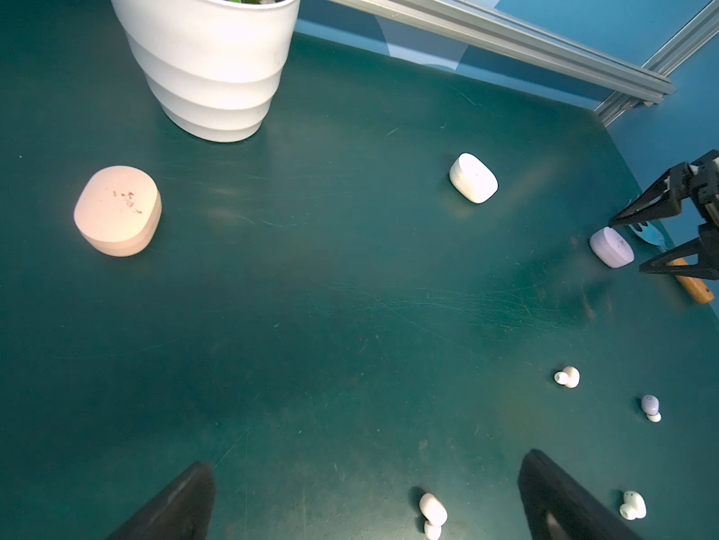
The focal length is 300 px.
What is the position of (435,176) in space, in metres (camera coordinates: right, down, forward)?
(0.093, -0.104, 0.384)

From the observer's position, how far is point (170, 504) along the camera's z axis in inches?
2.60

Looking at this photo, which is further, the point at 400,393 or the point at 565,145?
the point at 565,145

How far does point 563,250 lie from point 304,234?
36.0cm

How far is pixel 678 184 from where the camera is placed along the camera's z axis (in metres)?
0.353

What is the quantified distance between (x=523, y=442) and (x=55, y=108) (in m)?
0.474

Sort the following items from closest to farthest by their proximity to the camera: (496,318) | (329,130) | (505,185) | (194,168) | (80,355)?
(80,355) < (194,168) < (496,318) < (329,130) < (505,185)

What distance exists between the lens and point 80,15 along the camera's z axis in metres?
0.293

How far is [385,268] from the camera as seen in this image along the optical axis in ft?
0.976

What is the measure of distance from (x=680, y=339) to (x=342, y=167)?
54.3 cm

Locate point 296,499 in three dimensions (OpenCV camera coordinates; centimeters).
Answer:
(-4.3, 14.4, 19.1)

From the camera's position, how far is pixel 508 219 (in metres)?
0.403

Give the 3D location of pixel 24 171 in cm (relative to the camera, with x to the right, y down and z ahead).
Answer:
(-23.4, -6.4, 22.0)

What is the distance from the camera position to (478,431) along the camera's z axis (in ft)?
0.854

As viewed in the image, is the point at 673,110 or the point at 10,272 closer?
the point at 10,272

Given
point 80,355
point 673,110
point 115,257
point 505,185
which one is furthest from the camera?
point 673,110

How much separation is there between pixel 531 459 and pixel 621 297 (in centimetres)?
47.2

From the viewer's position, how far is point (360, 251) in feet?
0.970

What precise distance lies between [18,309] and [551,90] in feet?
2.534

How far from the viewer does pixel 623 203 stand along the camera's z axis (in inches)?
21.55

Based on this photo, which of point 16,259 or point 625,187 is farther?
point 625,187

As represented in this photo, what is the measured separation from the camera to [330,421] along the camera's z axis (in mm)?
220

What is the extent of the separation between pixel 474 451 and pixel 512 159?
390 millimetres
